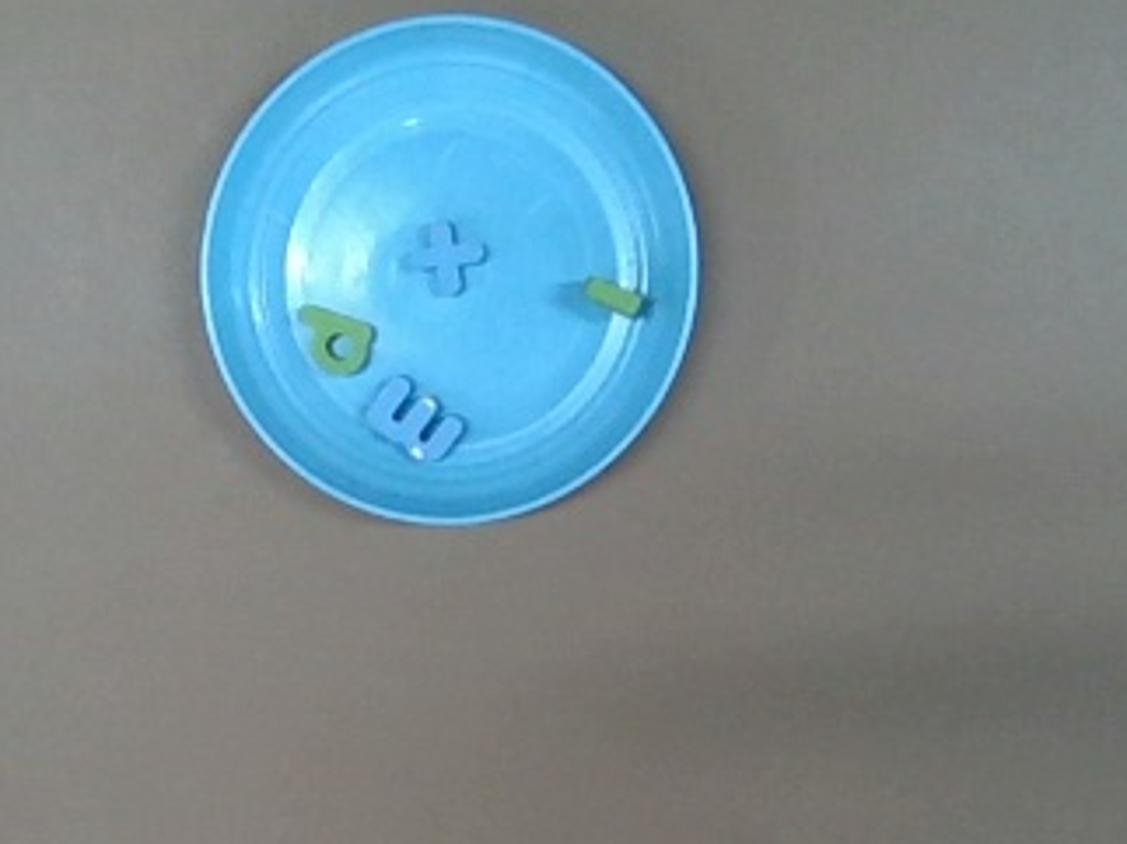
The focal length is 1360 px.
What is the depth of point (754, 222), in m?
0.558
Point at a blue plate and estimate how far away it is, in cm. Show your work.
Location: (285, 148)
Endpoints: (449, 15), (449, 523)
Span in the image = 523 - 15 = 508 px
Real span ~ 20.0 cm
Depth = focal length * real span / span in the image = 1360 * 20.0 / 508 = 53.5 cm
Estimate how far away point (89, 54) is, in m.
0.558
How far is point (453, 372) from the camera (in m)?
0.571
